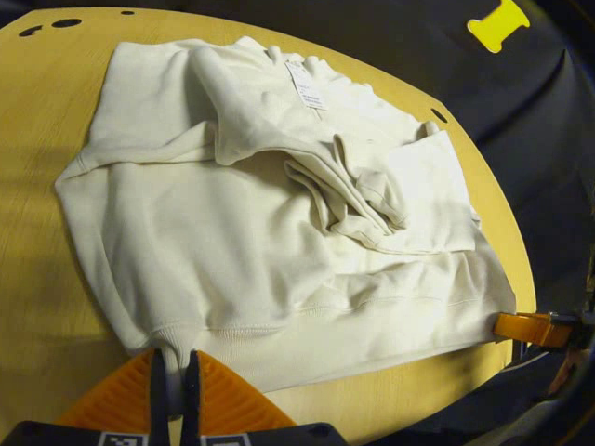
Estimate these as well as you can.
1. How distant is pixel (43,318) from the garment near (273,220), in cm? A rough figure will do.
18 centimetres
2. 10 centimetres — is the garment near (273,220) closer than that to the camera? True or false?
false
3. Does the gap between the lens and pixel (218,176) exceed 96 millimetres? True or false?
true
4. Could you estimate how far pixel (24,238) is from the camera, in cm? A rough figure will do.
13 centimetres
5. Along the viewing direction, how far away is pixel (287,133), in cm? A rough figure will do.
30 centimetres
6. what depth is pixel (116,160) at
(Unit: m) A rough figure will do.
0.18 metres
